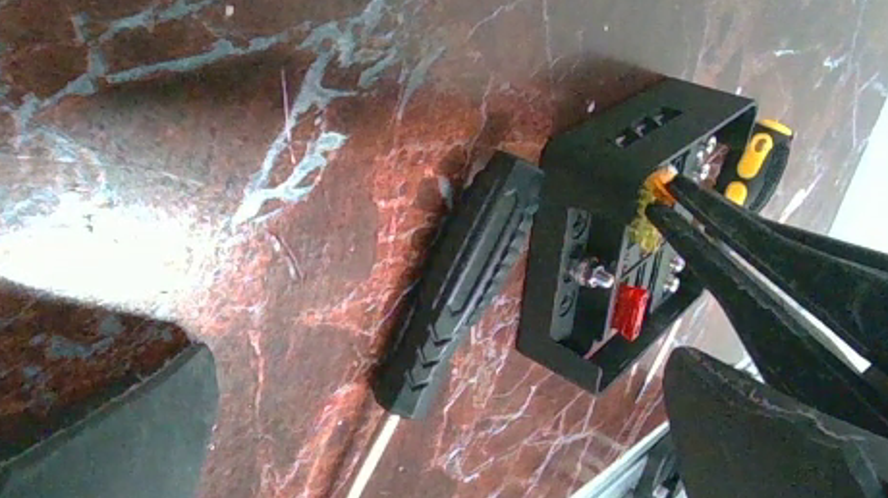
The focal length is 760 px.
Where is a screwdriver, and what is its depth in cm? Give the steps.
Position in the image: (479, 244)
Endpoints: (375, 376), (430, 408)
Span in the image = √((430 - 375)² + (408 - 376)²) = 64 px
Real span ≈ 1.7 cm
Distance from the camera = focal length × real span / span in the image = 760 × 1.7 / 64 = 20.2 cm
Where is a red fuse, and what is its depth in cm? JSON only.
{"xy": [634, 298], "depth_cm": 24.7}
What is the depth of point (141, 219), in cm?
12.8
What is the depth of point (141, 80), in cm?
11.8
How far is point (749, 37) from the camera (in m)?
0.326
